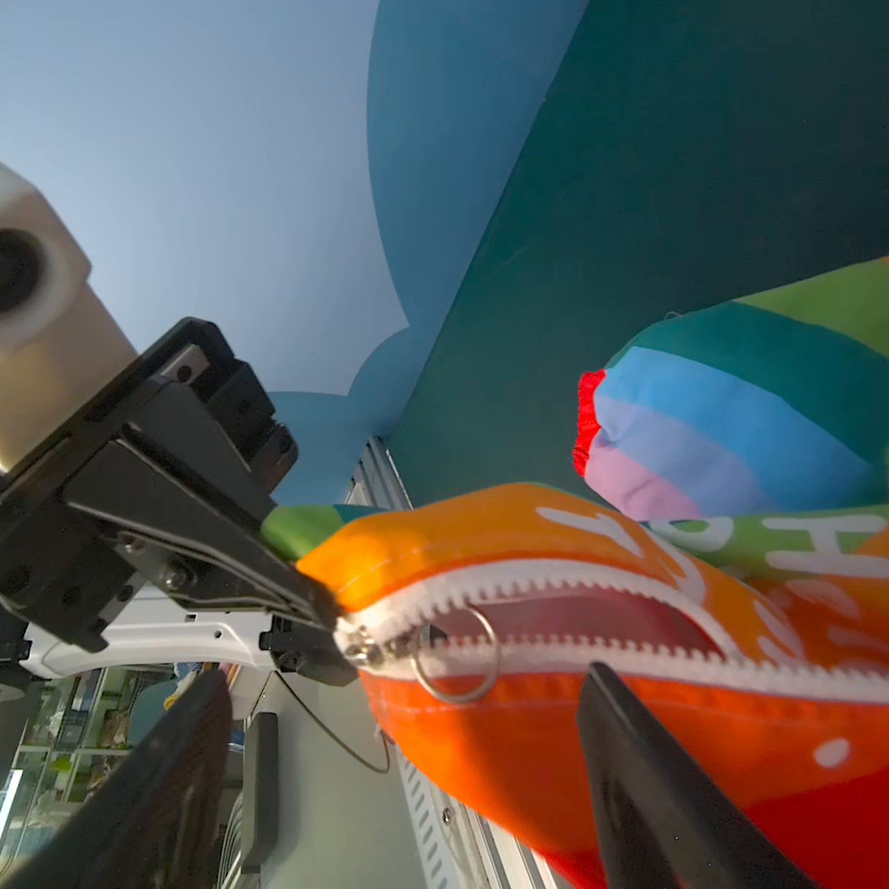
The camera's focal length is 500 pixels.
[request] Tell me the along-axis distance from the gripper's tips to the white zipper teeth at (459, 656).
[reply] 1.1 centimetres.
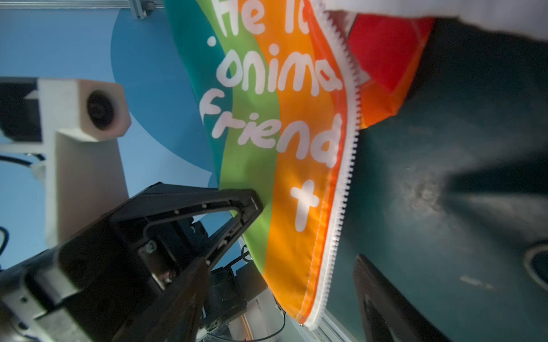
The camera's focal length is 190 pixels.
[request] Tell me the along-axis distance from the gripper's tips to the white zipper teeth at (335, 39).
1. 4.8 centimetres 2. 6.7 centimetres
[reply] 1.
